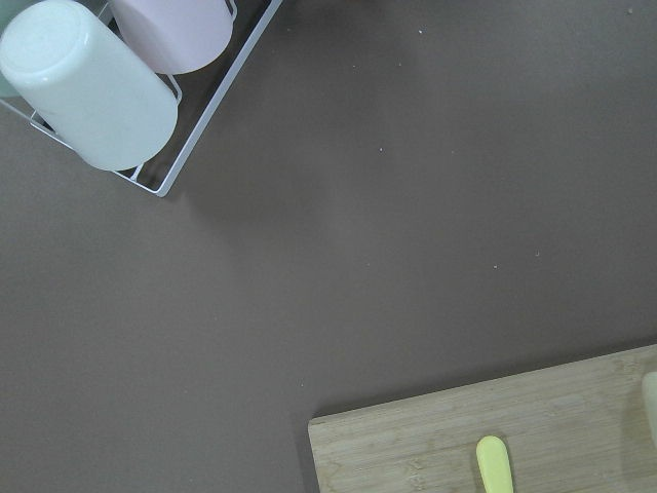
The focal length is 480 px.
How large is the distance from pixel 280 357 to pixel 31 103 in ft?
0.786

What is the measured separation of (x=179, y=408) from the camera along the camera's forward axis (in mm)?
377

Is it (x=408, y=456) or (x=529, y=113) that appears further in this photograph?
(x=529, y=113)

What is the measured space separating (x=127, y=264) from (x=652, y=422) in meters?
0.416

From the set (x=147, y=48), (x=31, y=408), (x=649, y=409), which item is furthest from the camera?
(x=31, y=408)

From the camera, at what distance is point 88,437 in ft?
1.236

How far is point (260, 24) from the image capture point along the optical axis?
16.02 inches

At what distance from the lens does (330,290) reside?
385 mm

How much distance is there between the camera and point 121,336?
1.267 feet

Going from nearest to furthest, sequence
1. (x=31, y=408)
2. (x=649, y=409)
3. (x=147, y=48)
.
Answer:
(x=147, y=48)
(x=649, y=409)
(x=31, y=408)

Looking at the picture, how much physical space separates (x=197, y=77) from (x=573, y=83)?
318mm

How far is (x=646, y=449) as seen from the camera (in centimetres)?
34.6

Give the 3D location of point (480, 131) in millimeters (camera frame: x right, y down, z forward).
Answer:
(127, -98, 398)

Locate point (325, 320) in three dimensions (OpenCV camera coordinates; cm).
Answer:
(-0.2, 5.7, 38.2)

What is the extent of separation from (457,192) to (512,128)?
7.2 cm

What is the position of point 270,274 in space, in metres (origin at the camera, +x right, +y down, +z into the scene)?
(-0.048, 0.021, 0.389)

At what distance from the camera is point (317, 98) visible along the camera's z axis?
1.335 feet

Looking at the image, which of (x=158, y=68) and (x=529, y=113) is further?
(x=529, y=113)

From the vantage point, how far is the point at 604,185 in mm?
389

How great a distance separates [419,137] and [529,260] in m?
0.134

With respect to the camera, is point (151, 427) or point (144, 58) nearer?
point (144, 58)

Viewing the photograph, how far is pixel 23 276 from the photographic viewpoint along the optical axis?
0.395 meters

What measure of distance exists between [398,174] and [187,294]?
200 mm
